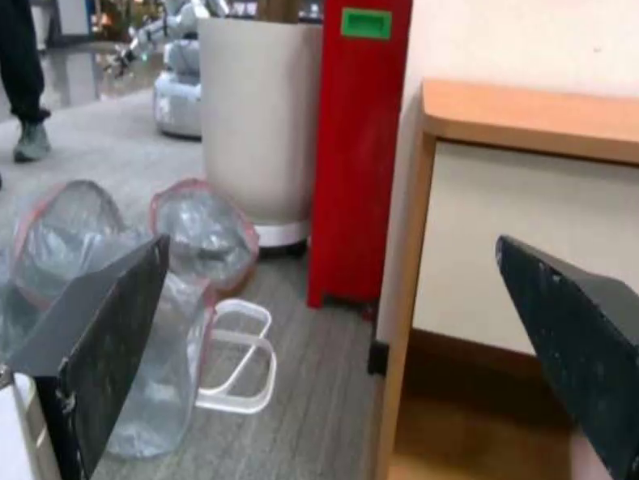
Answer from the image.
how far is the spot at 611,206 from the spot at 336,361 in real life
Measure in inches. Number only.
22.1
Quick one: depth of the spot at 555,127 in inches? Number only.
13.4
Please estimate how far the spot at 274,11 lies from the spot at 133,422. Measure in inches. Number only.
31.8
